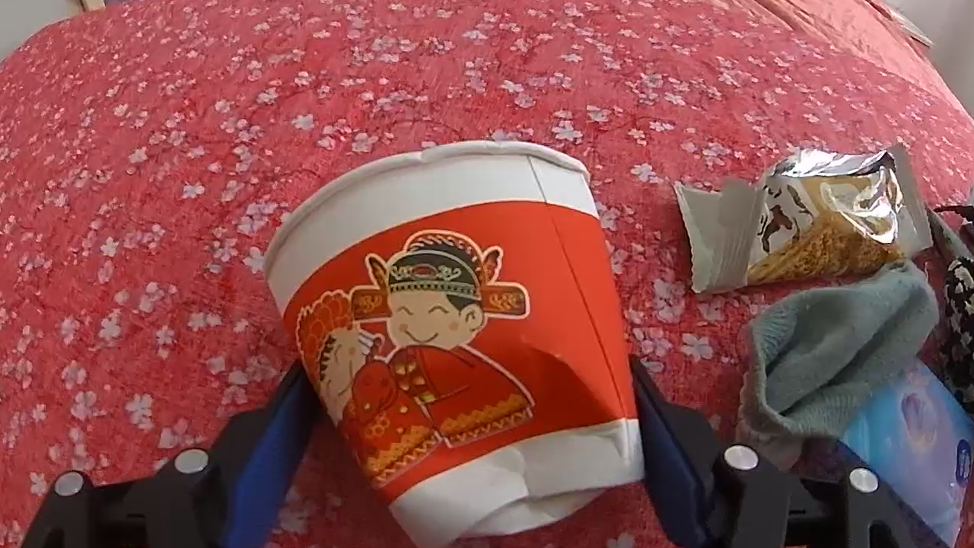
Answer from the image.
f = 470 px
To push the snack wrapper off the nearer of the photo's left and right edges, which side of it do I poke, right or left?
A) right
B) left
B
If you spun the picture half a turn, which of the paper cup or the snack wrapper would sit higher in the frame?
A) the snack wrapper
B) the paper cup
B
When handing tools across in bottom-to-top image order, which of the snack wrapper or the paper cup passes over first?
A) the paper cup
B) the snack wrapper
A
Moving the center of a region of interest from the snack wrapper over to the paper cup, is the horizontal move to the left or right?
A) right
B) left
B
A robot ignoring depth compares the image sizes of the paper cup and the snack wrapper. Would it overestimate or underestimate the true size of the snack wrapper relative to the paper cup?
A) underestimate
B) overestimate
A
